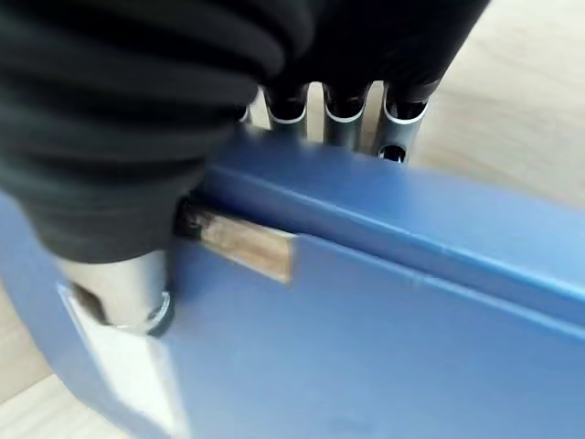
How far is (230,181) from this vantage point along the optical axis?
0.077 metres

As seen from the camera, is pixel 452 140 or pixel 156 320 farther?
pixel 452 140

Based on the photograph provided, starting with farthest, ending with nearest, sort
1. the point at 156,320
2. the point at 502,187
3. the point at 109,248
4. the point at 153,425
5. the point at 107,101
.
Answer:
1. the point at 153,425
2. the point at 502,187
3. the point at 156,320
4. the point at 109,248
5. the point at 107,101

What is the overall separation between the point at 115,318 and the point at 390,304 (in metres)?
0.087

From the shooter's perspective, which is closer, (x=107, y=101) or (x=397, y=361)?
(x=107, y=101)

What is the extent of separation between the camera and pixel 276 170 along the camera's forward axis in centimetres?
7.7

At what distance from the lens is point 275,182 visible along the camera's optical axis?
7.4 centimetres

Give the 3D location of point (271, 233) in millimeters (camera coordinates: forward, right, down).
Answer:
(76, -2, 0)

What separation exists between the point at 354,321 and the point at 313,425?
0.200ft

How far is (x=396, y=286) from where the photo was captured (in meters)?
0.069

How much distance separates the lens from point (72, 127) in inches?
1.93

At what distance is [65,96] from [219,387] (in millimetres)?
122

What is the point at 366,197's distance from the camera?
0.240 ft

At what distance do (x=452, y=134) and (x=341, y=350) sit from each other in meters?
0.144

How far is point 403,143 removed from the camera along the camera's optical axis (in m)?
0.116

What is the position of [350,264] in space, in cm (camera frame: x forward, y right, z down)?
(7.1, 1.8, 0.8)

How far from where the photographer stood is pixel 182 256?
9.5 centimetres

